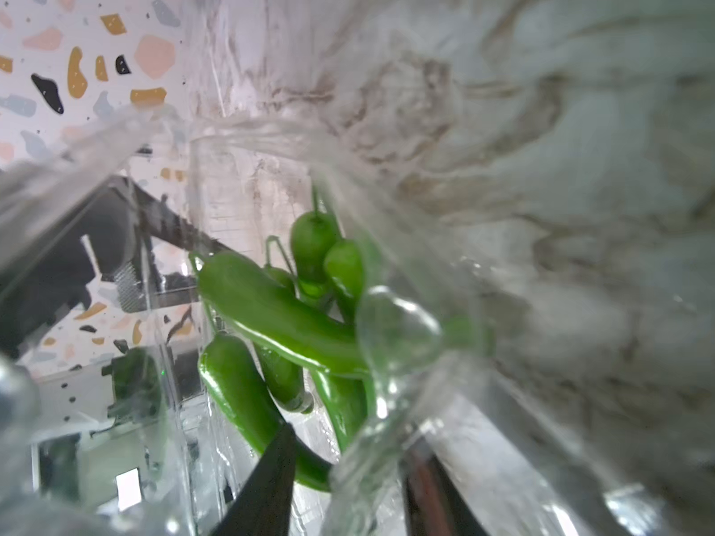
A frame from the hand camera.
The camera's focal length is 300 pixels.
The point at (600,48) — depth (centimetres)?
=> 6.2 cm
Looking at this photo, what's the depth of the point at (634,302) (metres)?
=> 0.064 m
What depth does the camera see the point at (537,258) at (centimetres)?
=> 7.8 cm
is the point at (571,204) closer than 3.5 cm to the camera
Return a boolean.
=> false
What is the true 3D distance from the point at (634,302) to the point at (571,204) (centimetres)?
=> 2.3 cm
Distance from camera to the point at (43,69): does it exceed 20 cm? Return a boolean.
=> true
